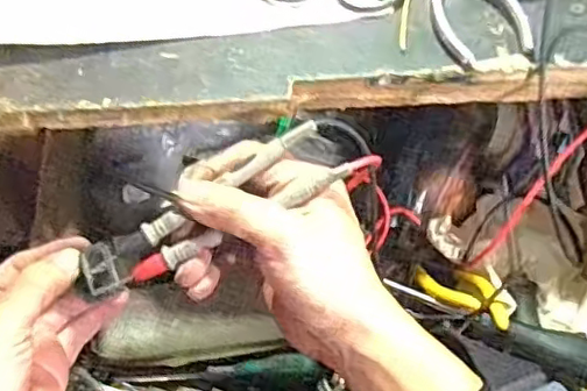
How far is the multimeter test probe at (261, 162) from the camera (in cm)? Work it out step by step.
Edges: (114, 247), (316, 123)
Physical size ≈ 13.0 cm
Size in the image = √((316 - 114)² + (247 - 123)²) = 237 px
Focal length ≈ 700 px
Depth = focal length × physical size / size in the image = 700 × 13.0 / 237 = 38.4 cm
